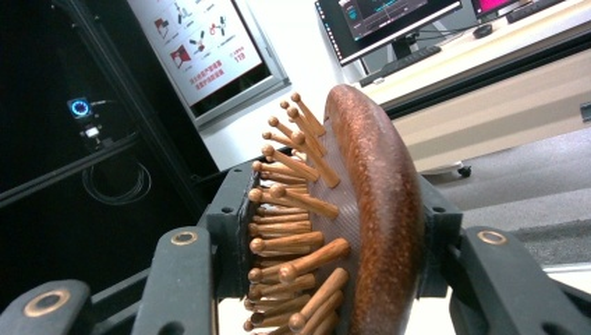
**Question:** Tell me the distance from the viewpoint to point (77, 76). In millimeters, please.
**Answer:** Around 1252 mm.

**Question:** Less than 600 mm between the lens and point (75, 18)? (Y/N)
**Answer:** N

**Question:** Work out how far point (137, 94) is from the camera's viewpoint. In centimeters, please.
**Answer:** The camera is 132.8 cm from point (137, 94).

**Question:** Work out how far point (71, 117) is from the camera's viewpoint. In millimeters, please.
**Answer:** Its depth is about 1226 mm.

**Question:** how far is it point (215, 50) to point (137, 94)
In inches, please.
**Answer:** Best guess: 15.6 in.

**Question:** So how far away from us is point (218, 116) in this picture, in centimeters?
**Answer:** Depth: 156.7 cm.

